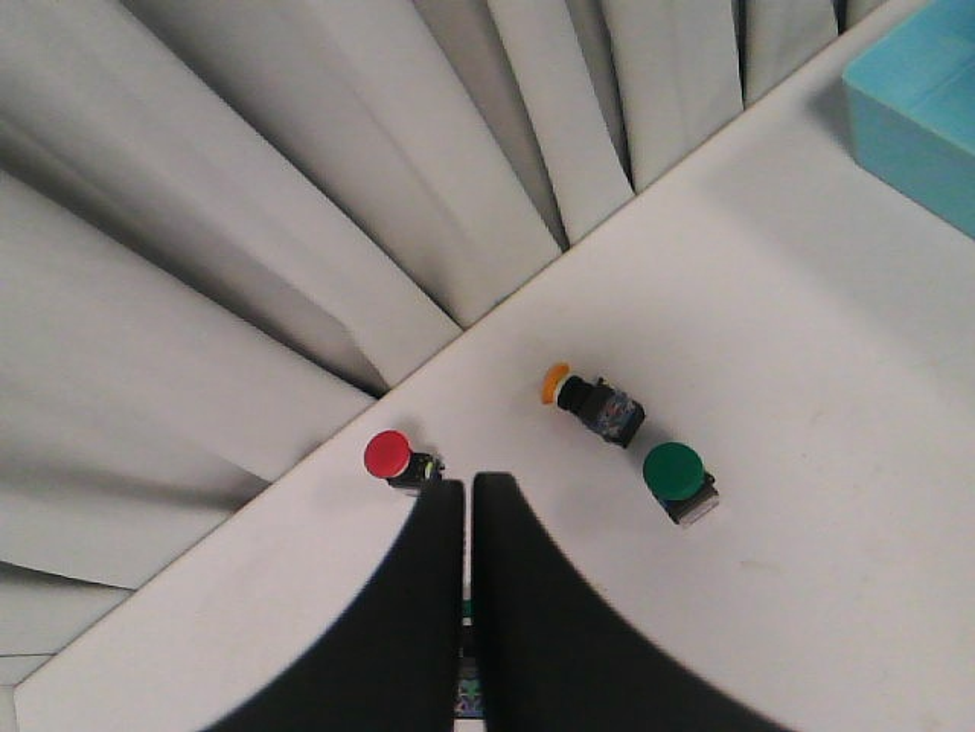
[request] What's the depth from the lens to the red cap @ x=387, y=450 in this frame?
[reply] Close to 57.9 cm.
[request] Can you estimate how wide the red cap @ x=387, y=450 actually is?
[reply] 3.8 cm
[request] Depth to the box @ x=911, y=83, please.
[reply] I'd estimate 59.1 cm.
